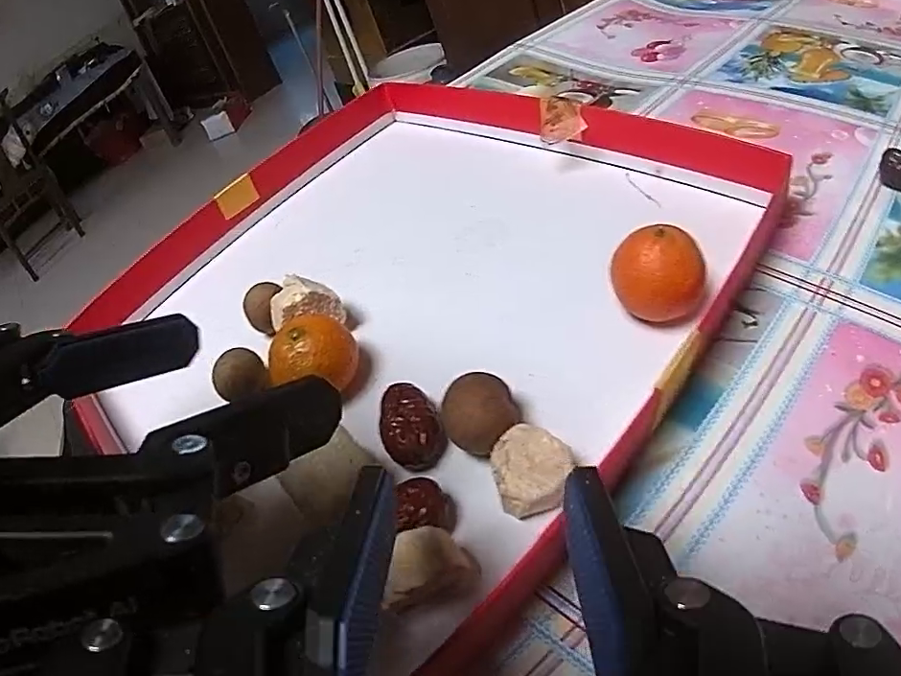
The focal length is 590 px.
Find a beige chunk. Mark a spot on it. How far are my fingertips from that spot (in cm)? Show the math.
Where the fingertips would meet: pixel (483, 492), depth ≈ 12.9 cm
Beige chunk: pixel (531, 461), depth ≈ 16.1 cm
Ahead = object depth - fingertip depth = 16.1 - 12.9 = 3.2 cm
Right of the fingertips ≈ 1.4 cm
Down from the fingertips ≈ 0.0 cm
Straight-line distance = √(ahead² + right² + down²) = √(3.2² + 1.4² + 0.0²) = 3.5 cm
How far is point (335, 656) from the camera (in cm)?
6.9
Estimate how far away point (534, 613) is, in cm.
14.4
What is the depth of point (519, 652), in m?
0.14
